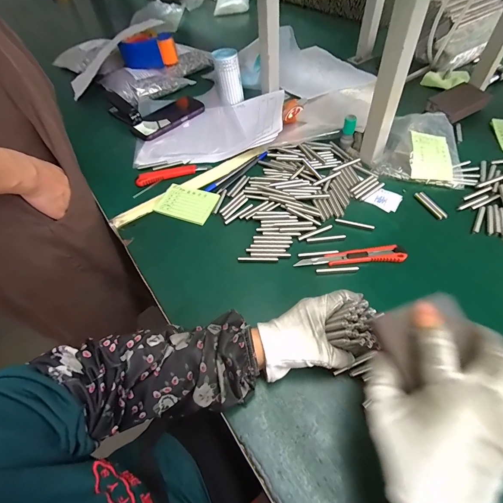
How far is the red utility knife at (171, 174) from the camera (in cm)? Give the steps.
Edge pixels: (135, 183), (208, 165)
Real span parallel to the image plane ~ 14.1 cm
Span in the image = sqrt((208 - 135)**2 + (183 - 165)**2) = 75 px
Focal length ~ 300 px
Depth = focal length * real span / span in the image = 300 * 14.1 / 75 = 56.4 cm
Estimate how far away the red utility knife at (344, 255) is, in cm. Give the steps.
Edge pixels: (299, 260), (406, 253)
Real span parallel to the image plane ~ 15.2 cm
Span in the image = sqrt((406 - 299)**2 + (260 - 253)**2) = 107 px
Depth = focal length * real span / span in the image = 300 * 15.2 / 107 = 42.6 cm
